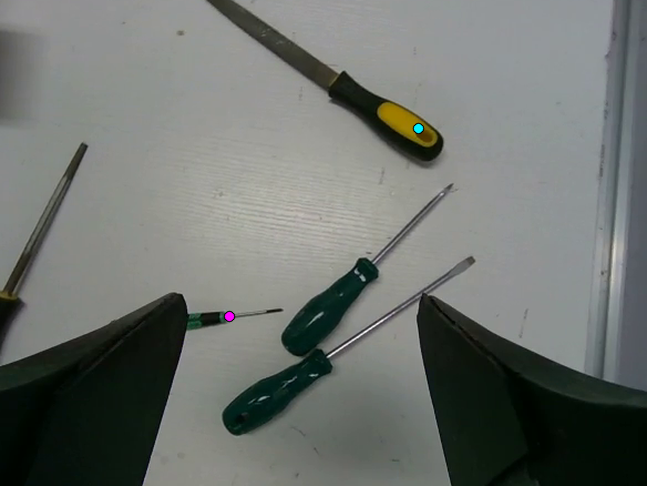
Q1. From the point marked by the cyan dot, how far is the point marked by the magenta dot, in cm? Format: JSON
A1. {"value_cm": 22.4}

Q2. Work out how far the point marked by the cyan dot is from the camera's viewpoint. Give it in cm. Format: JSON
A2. {"value_cm": 35.8}

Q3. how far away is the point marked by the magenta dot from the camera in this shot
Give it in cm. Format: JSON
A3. {"value_cm": 37.3}

